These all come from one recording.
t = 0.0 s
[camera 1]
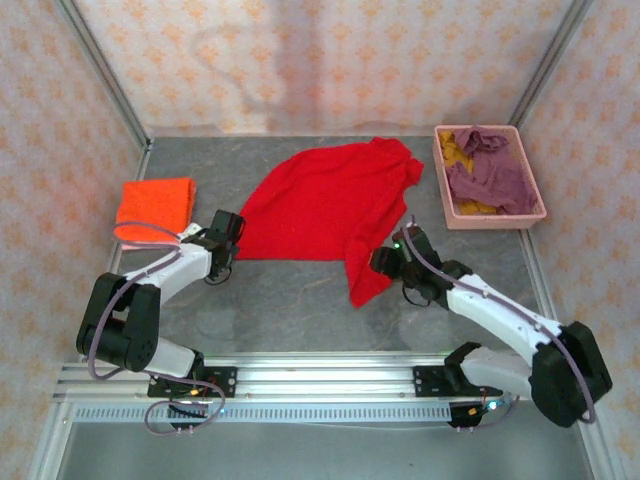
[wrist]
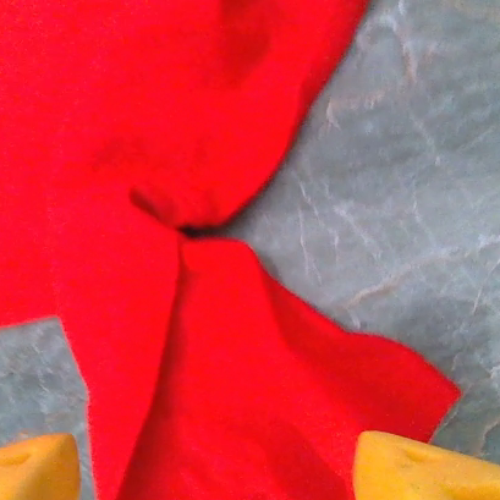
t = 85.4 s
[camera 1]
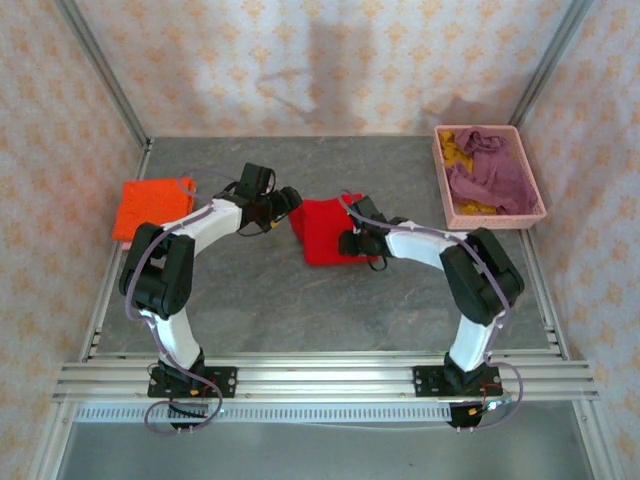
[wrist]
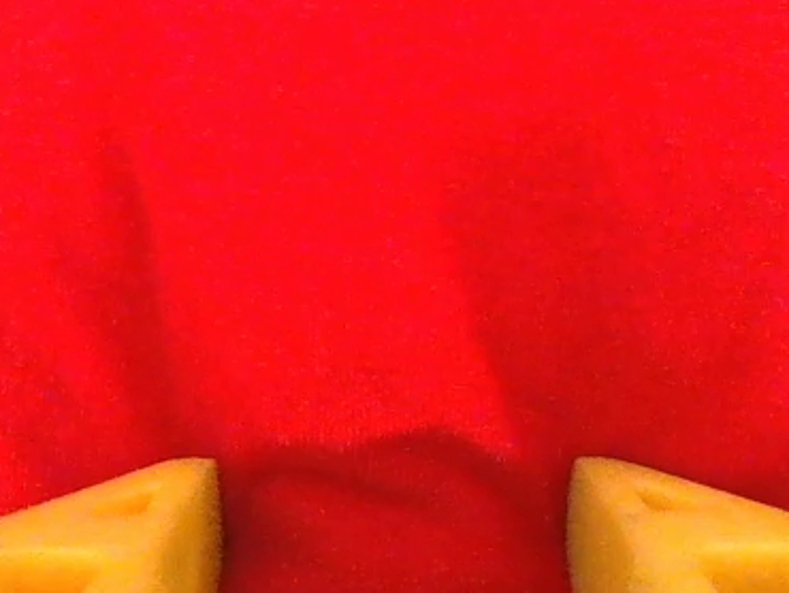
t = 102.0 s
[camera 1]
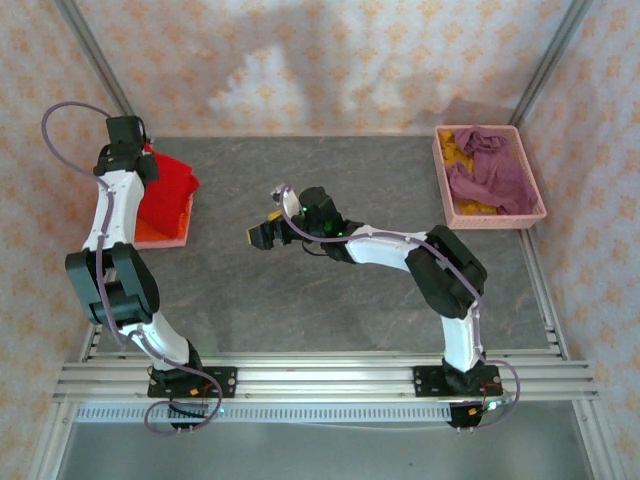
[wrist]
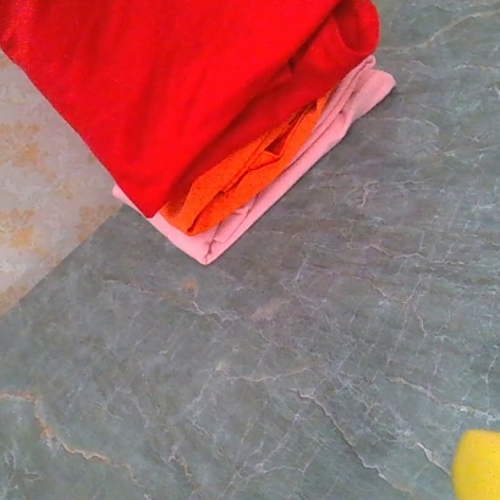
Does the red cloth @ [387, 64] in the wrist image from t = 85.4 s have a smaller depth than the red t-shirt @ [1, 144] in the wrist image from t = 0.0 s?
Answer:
yes
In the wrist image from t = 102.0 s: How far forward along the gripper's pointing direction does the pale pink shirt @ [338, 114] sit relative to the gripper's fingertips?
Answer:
0.291 m
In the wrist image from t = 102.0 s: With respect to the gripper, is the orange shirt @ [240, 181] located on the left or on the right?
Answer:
right
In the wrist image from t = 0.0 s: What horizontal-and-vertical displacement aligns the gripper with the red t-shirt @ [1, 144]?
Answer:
left: 0.107 m; up: 0.027 m
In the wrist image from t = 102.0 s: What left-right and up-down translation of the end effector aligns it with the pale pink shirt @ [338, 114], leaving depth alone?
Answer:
right: 0.089 m; up: 0.026 m
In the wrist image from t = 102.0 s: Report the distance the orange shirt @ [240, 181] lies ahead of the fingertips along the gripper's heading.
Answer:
0.261 m
